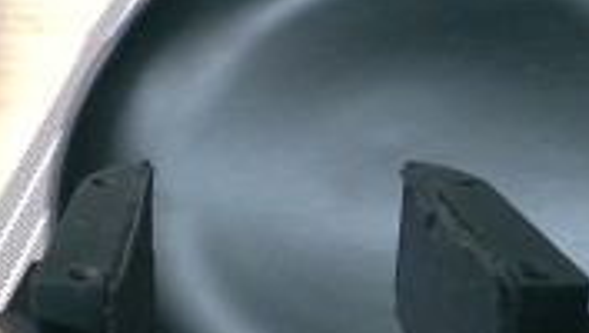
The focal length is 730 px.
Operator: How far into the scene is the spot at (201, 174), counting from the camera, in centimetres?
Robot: 23.9 centimetres.
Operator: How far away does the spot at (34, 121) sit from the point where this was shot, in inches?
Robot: 10.9 inches.
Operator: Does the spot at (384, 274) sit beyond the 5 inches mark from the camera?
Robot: Yes.
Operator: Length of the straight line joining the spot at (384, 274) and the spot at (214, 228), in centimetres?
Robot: 5.5 centimetres.
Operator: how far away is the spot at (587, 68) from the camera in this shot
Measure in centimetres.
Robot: 22.1 centimetres.
